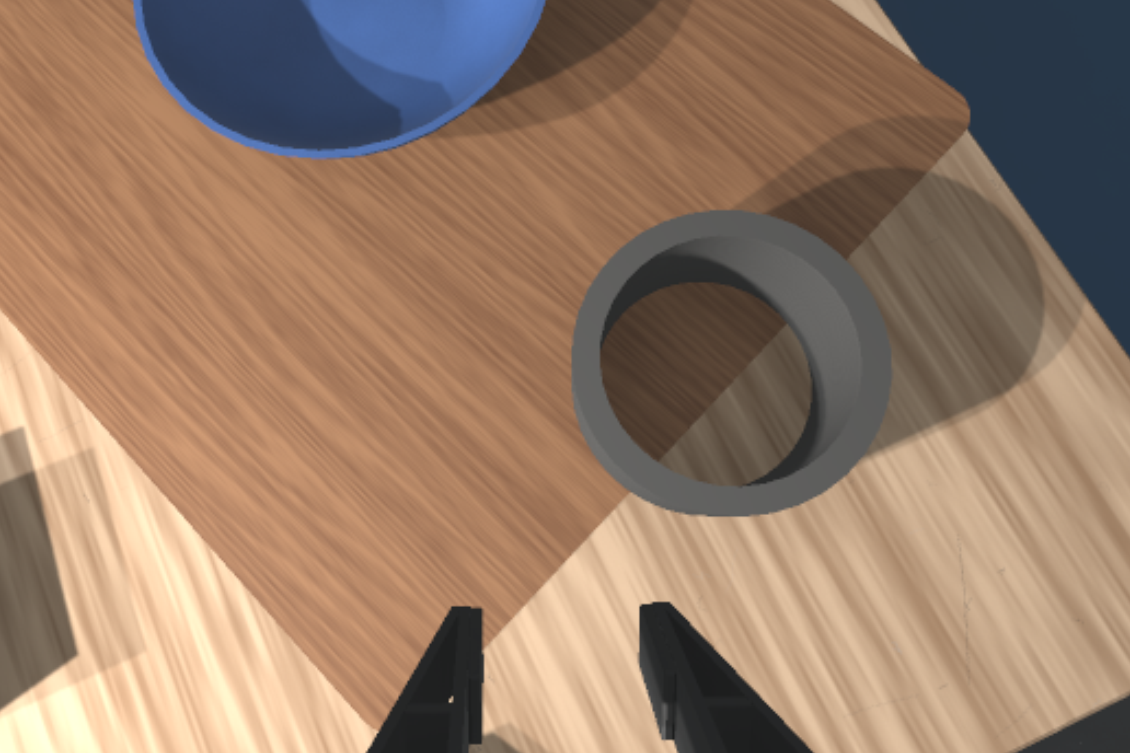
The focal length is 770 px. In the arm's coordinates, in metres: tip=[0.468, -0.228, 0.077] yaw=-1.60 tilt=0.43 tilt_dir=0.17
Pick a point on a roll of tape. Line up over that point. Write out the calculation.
Roll of tape: pixel (800, 300)
Where the gripper would land: (566, 572)
Offset right in the image ~ 0.081 m
Offset up in the image ~ 0.087 m
Image right, in the arm's axes = (cos(yaw), sin(yaw)) = (cos(-1.60), sin(-1.60)) = (-0.029, -1.000)
Image up, in the arm's axes = (-sin(yaw), cos(yaw)) = (1.000, -0.029)
Move = offset right * image right + offset up * image up = 0.081 * (-0.029, -1.000) + 0.087 * (1.000, -0.029) = (0.085, -0.084) m
Target = tip + move = (0.468, -0.228) + (0.085, -0.084) = (0.553, -0.312) m
Distance to move = sqrt(0.085**2 + (-0.084)**2) = 0.120 m
Lined up already (within 0.02 m)? 0.120 >= 0.02, so no
